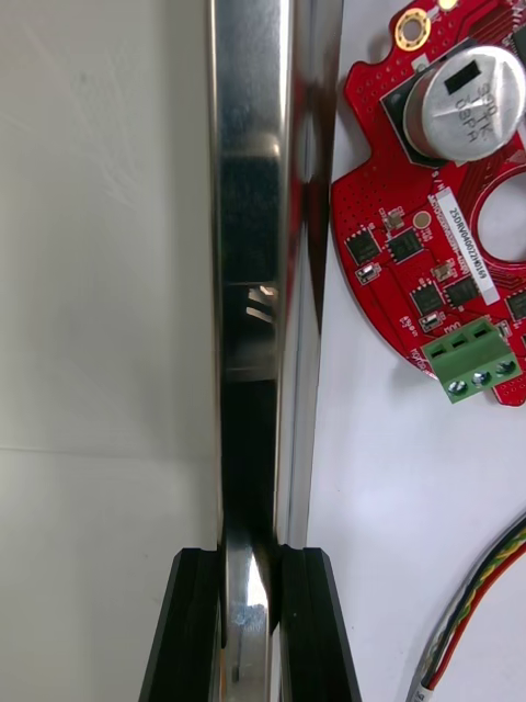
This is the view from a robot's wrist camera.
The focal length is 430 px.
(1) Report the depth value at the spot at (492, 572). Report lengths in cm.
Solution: It's about 13.3 cm away.
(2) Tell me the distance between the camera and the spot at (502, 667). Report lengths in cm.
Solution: It's about 14.9 cm away.
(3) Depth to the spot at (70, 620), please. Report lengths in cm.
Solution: Approximately 13.7 cm.
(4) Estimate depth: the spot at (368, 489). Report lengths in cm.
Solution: The depth is 12.0 cm.
